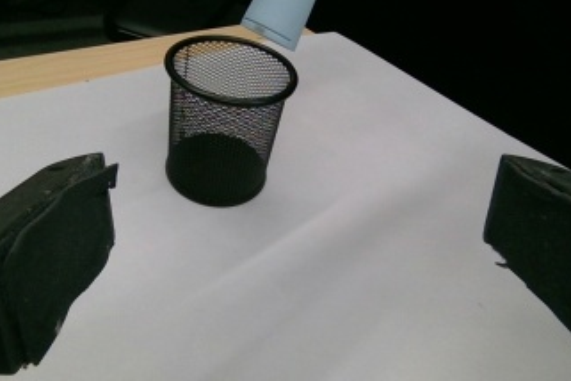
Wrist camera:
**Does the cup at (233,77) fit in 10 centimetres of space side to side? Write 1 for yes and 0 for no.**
1

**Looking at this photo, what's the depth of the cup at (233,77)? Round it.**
31 centimetres

